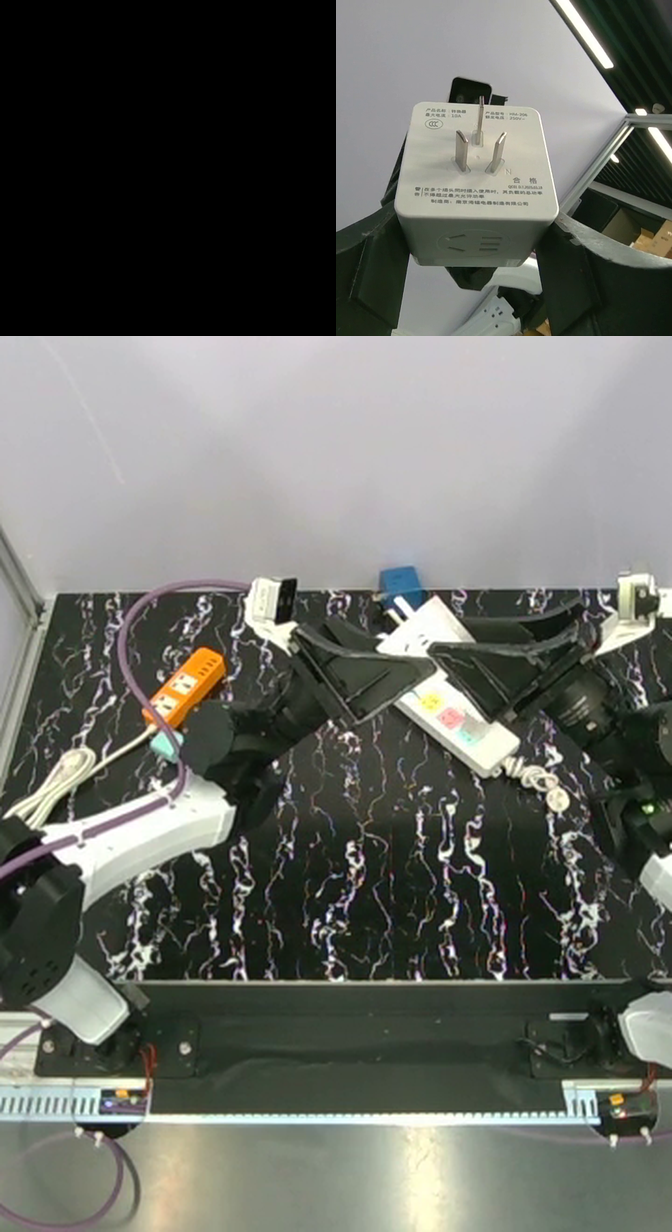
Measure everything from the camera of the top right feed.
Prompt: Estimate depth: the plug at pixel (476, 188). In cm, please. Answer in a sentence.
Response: The depth of the plug at pixel (476, 188) is 10.4 cm.

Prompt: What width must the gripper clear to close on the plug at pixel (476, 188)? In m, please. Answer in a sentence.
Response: The true width of the plug at pixel (476, 188) is 0.060 m.

